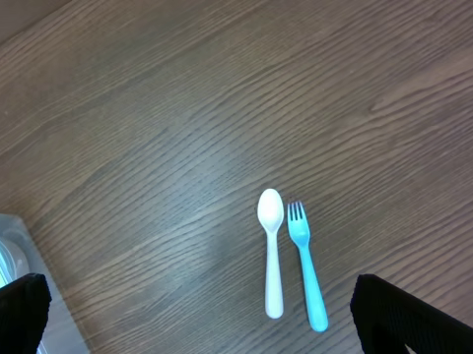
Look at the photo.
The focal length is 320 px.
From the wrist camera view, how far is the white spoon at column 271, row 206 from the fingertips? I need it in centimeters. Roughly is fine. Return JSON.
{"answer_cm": 32}
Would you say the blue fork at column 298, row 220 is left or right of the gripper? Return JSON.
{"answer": "right"}
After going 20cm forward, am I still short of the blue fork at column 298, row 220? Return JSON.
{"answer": true}
